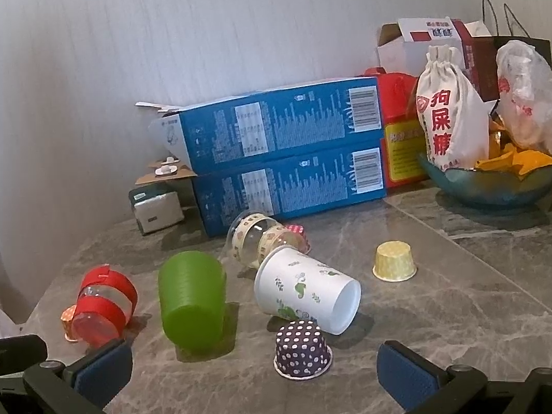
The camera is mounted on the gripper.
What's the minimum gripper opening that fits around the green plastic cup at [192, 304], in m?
0.062 metres
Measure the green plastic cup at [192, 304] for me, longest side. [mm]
101 millimetres
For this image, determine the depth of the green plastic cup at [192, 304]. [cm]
33.4 centimetres
